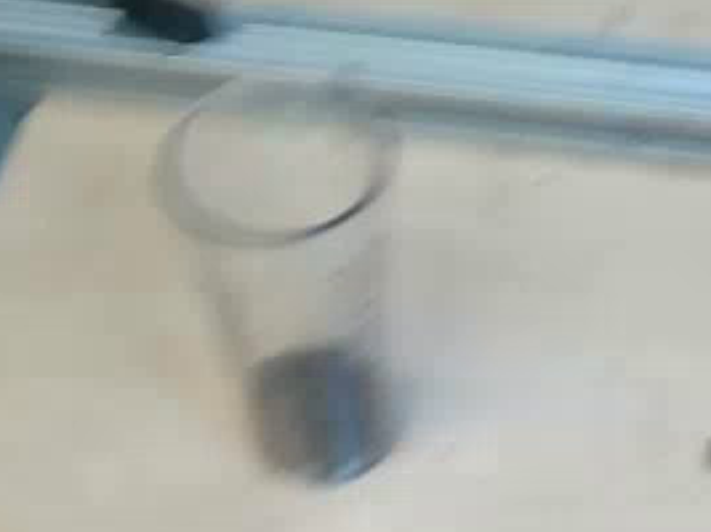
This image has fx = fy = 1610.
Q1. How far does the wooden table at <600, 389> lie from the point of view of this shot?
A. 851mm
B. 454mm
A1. B.

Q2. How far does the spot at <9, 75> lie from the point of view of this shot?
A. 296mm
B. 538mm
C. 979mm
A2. B.

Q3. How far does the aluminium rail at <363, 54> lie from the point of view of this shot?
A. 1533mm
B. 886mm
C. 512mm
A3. C.

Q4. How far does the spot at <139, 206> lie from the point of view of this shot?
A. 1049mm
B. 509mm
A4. B.

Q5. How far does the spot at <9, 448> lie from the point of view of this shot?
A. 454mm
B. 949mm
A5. A.

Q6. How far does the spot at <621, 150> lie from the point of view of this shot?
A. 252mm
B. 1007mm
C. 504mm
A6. C.

